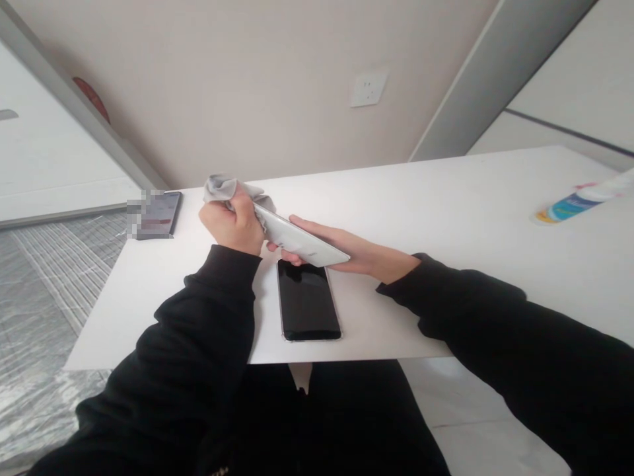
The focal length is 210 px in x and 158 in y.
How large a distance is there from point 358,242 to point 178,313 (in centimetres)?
21.8

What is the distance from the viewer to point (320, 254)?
0.250 meters

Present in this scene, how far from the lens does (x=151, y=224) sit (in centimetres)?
35.6

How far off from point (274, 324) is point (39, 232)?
989 mm

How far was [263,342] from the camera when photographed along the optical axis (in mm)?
244

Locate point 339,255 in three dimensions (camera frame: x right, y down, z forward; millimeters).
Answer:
(23, 26, 237)

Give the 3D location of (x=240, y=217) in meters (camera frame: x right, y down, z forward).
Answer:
(-0.078, -0.027, 0.203)

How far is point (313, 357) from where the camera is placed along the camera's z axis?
0.235m

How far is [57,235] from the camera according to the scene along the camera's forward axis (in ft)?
1.774

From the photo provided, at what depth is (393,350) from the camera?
24.7 centimetres

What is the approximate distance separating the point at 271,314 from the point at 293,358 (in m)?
0.065

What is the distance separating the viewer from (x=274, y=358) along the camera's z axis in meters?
0.233

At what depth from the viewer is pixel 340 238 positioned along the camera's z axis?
0.239m

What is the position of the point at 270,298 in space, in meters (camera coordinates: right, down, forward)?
(-0.064, 0.111, 0.281)

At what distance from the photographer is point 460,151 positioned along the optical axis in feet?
2.637

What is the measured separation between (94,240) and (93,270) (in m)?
0.157
